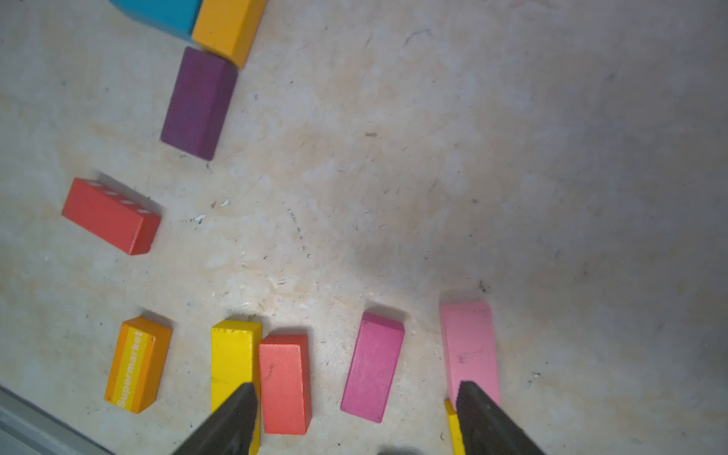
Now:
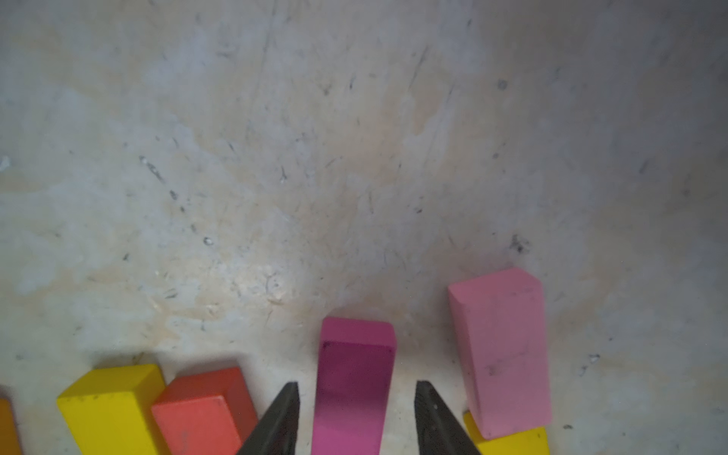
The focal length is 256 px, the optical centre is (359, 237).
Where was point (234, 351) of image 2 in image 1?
[307, 324]
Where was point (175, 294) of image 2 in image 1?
[284, 282]
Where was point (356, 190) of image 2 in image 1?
[392, 242]
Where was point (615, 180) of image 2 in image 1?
[540, 259]
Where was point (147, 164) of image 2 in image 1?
[290, 213]
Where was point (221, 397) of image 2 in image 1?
[298, 346]
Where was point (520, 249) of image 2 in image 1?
[484, 290]
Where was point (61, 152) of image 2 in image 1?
[253, 201]
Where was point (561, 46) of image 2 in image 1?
[505, 187]
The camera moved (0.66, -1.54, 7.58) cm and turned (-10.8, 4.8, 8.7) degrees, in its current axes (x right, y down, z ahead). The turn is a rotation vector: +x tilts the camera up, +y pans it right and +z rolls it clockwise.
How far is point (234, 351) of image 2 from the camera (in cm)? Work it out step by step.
In image 1: (307, 324)
Lens distortion: small, but non-square pixels can throw off triangulation
Estimated depth: about 10.5 cm
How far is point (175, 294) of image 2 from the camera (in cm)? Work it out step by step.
In image 1: (284, 282)
Lens distortion: small
With the camera's turn undone = (284, 282) rotated by (10.8, -4.8, -8.7) degrees = (266, 247)
Disparity in x = 266 - 175 = 91 px
Pixels from centre = 266 - 359 = -93 px
Depth = (focal length * move right - pixels from centre * move ahead) / disparity = (256 * 0.66 - (-93) * 7.58) / 91 = (168.96 - (-704.94)) / 91 = 873.9 / 91 = 9.6 cm
